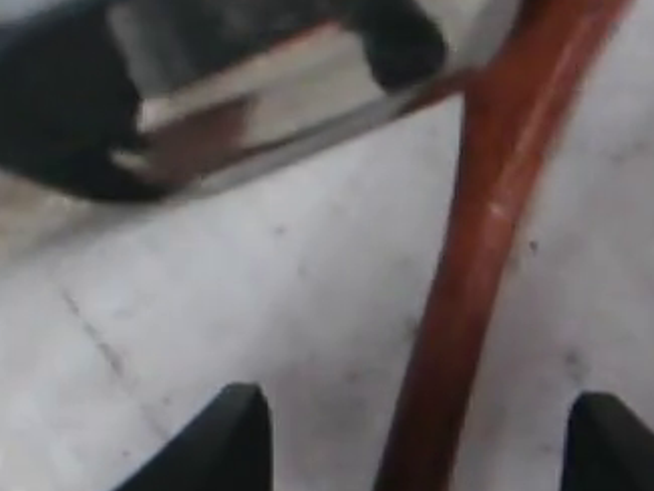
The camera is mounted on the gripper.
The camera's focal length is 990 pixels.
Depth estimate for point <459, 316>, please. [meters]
0.128 m
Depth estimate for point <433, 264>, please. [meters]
0.127 m
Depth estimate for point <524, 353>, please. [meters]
0.128 m
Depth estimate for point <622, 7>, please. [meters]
0.115 m
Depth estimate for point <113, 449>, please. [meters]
0.140 m
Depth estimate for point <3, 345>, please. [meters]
0.139 m
